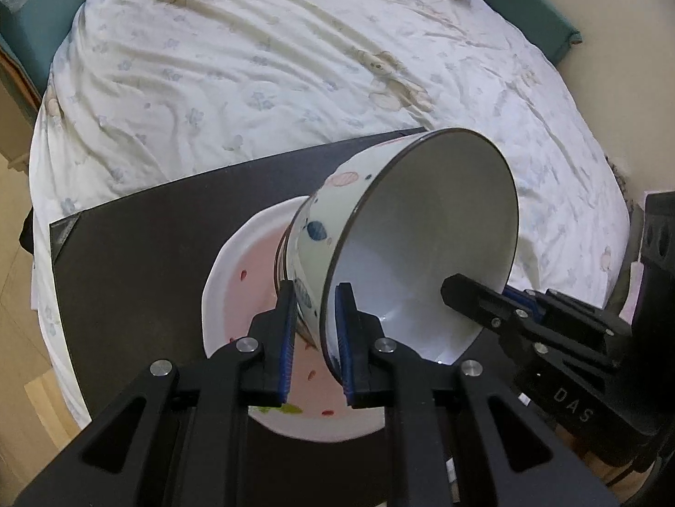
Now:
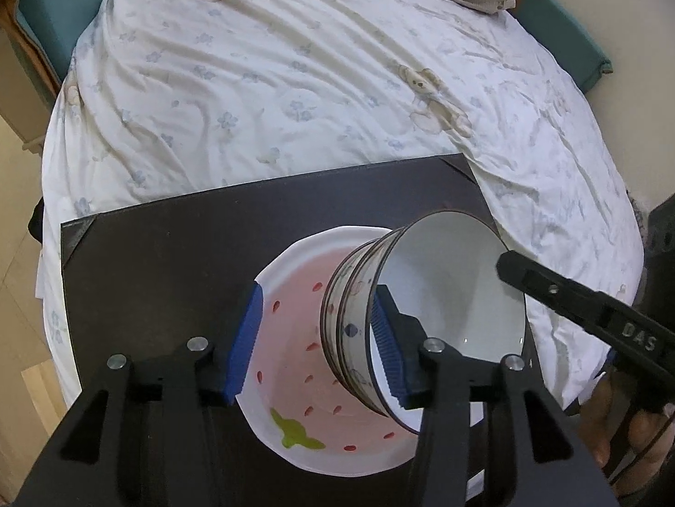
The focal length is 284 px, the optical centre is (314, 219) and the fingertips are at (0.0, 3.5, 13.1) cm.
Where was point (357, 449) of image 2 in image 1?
[335, 413]
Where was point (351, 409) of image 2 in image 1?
[325, 373]
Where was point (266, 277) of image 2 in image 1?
[230, 248]
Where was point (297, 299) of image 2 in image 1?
[263, 267]
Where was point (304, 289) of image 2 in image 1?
[267, 256]
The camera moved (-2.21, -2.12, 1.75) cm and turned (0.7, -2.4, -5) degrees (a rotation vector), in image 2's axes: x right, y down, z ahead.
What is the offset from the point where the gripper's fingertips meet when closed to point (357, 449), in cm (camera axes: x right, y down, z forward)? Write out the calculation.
Match in image 1: (335, 413)
Lens distortion: too large to triangulate
Depth ~ 16.2 cm
Right of the camera ~ 3.3 cm
Down from the camera ~ 17.5 cm
From the fingertips = (right, down, depth) - fingertips = (3.3, 17.5, 16.2) - (0.0, 3.5, 13.1) = (3.3, 14.0, 3.1) cm
Would the fingertips close on that exact spot? no
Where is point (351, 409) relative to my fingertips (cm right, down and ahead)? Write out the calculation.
Match in image 1: (325, 373)
Lens distortion: too large to triangulate
Depth ~ 18.6 cm
Right of the camera ~ 2.9 cm
Down from the camera ~ 14.9 cm
From the fingertips = (right, down, depth) - fingertips = (2.9, 14.9, 18.6) - (0.0, 3.5, 13.1) = (2.9, 11.4, 5.5) cm
Would the fingertips close on that exact spot? no
